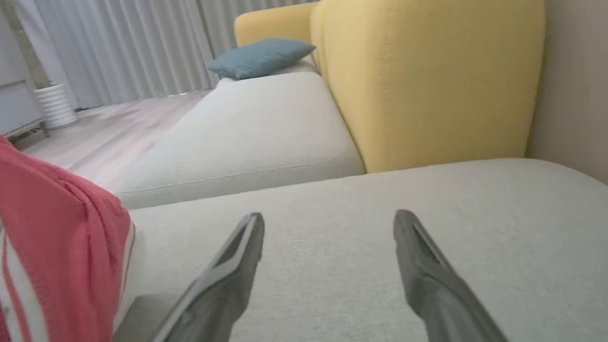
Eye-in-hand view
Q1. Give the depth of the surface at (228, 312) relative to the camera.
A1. ~7.7 cm.

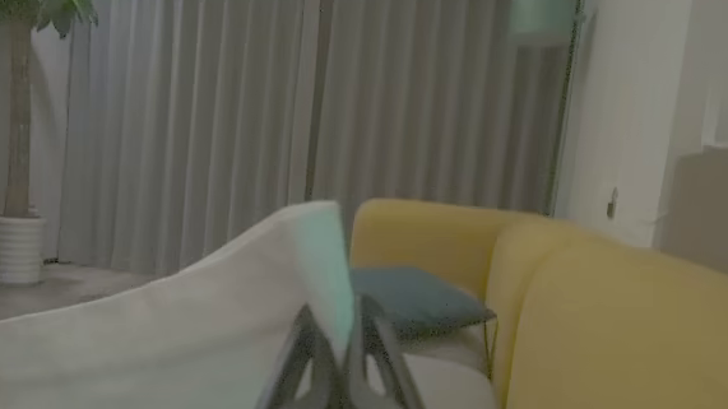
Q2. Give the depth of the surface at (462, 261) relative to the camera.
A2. ~272.7 cm.

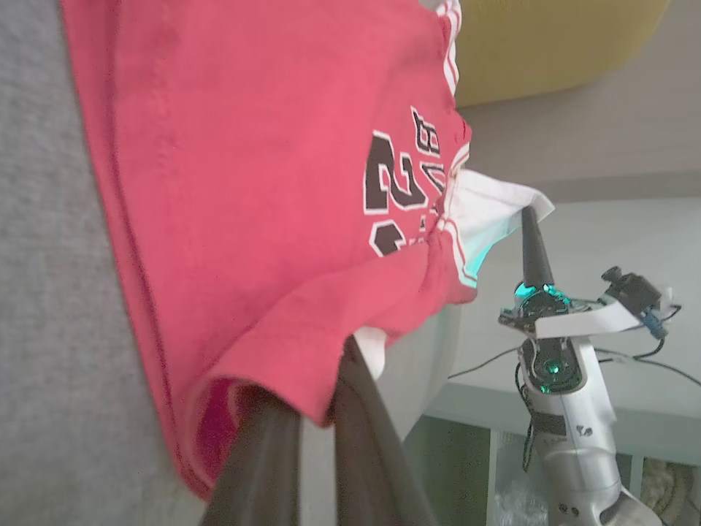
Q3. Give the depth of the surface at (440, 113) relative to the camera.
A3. ~31.4 cm.

